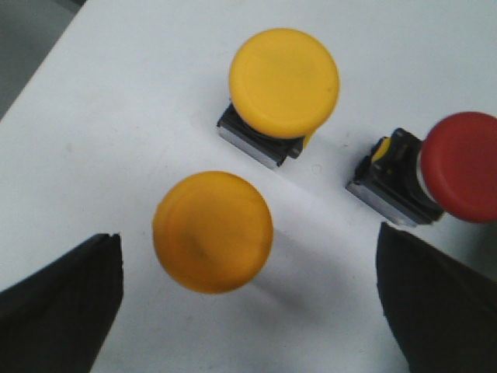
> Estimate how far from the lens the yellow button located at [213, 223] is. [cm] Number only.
12.1
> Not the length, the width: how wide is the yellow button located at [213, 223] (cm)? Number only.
3.8
